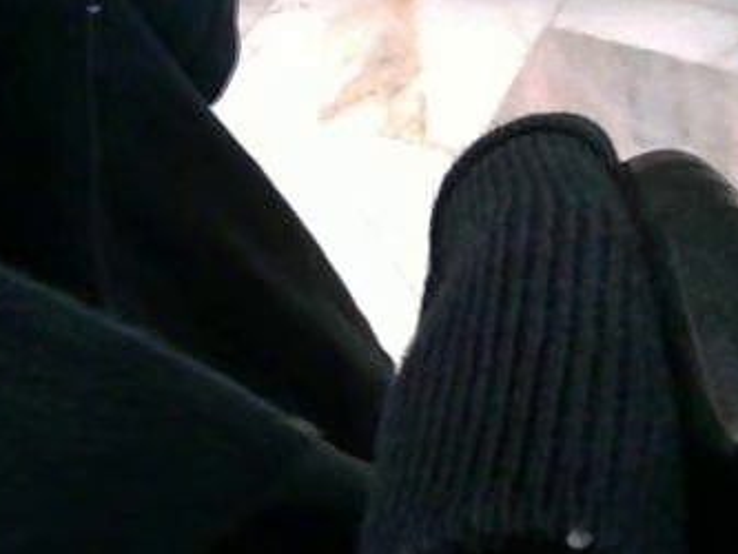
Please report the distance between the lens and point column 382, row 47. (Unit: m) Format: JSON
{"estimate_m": 1.019}
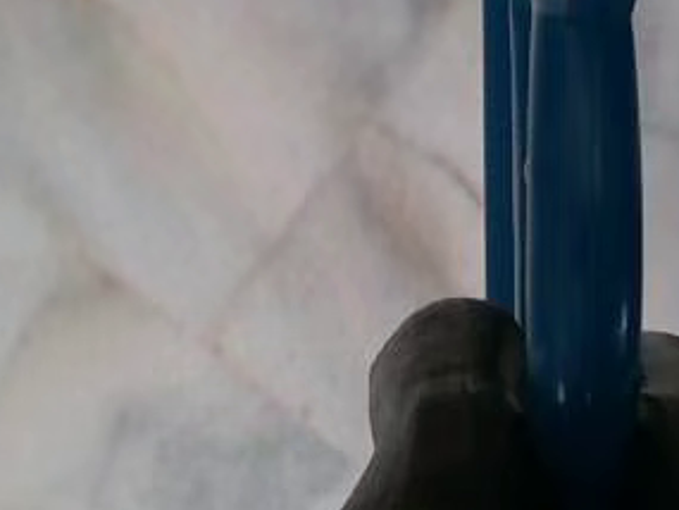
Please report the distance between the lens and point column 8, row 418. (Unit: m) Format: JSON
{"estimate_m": 0.775}
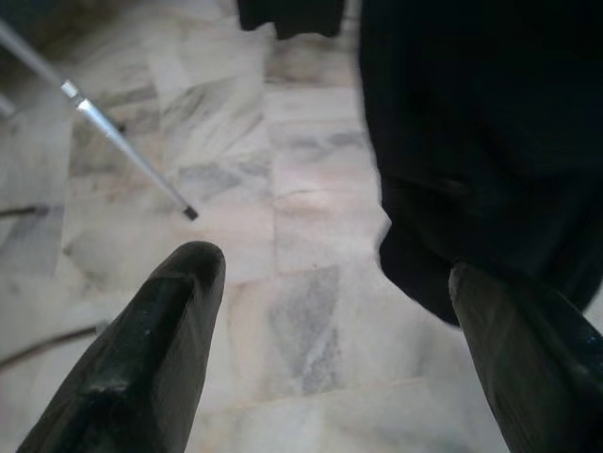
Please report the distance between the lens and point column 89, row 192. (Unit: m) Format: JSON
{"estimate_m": 1.077}
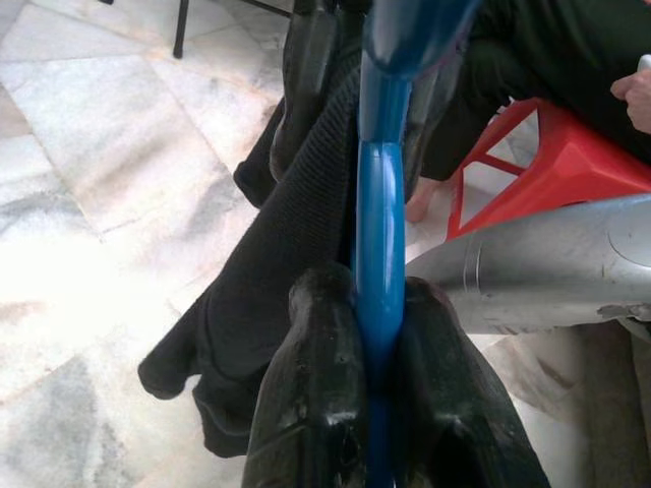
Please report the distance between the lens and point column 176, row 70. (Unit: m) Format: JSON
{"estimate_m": 1.099}
